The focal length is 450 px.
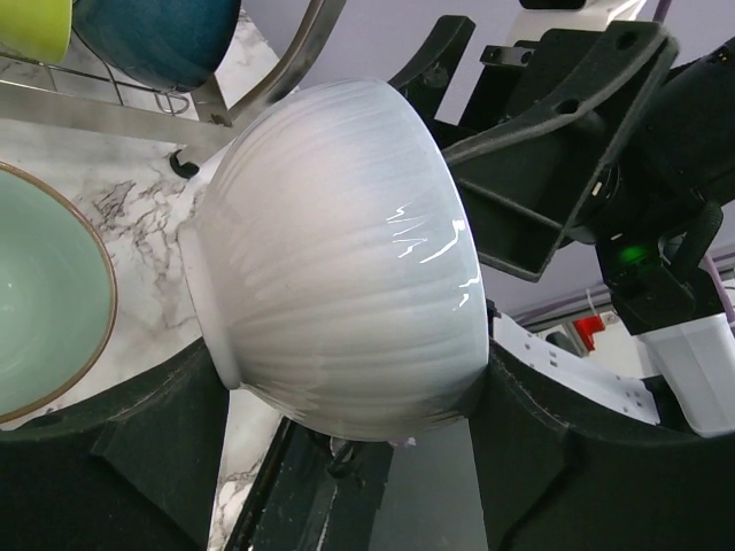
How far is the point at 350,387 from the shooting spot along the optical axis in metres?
0.106

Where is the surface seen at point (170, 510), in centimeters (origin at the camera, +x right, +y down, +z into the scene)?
(-4.2, 4.8, 9.4)

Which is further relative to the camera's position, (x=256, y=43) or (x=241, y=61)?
(x=256, y=43)

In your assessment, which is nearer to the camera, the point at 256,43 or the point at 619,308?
the point at 619,308

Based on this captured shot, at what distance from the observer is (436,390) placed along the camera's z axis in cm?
10.7

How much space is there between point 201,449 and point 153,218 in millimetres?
269

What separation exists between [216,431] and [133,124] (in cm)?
22.3

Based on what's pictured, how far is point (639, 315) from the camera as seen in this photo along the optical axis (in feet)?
0.927

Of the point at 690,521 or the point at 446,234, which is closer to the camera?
the point at 690,521

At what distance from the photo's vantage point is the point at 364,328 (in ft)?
0.325

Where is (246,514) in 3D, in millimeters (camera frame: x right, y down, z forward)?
(-89, 167, 318)

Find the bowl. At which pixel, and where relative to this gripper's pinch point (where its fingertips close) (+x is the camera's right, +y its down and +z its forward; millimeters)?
[332,276], offset (-2, -20, -51)

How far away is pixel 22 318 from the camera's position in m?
0.247

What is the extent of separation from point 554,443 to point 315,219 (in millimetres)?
64

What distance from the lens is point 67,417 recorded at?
3.03 inches

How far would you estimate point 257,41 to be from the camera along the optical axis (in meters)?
0.516

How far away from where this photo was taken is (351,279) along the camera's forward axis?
98 millimetres

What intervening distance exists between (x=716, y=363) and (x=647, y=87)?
26.8cm
